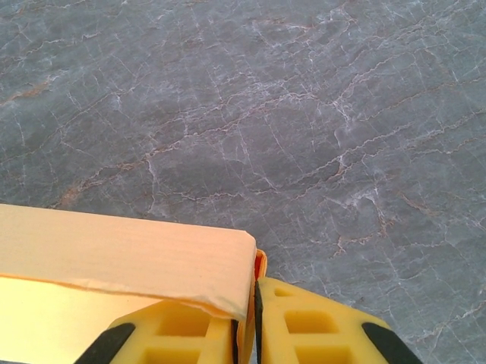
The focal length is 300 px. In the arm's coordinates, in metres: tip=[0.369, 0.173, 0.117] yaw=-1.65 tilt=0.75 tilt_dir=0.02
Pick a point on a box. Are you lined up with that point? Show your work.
Box: pixel (130, 254)
Where the gripper would land if lowered vertically: (247, 291)
Offset right in the image ≈ -0.035 m
Offset up in the image ≈ 0.010 m
Image right, in the arm's axes = (cos(yaw), sin(yaw)) = (cos(-1.65), sin(-1.65)) = (-0.079, -0.997)
Image up, in the arm's axes = (-sin(yaw), cos(yaw)) = (0.997, -0.079)
Move = offset right × image right + offset up × image up = -0.035 × (-0.079, -0.997) + 0.010 × (0.997, -0.079) = (0.013, 0.034) m
Goal = tip + move = (0.369, 0.173) + (0.013, 0.034) = (0.382, 0.207) m
Length of the move = √(0.013² + 0.034²) = 0.036 m
Lined up (within 0.02 m)? 0.036 ≥ 0.02, so no
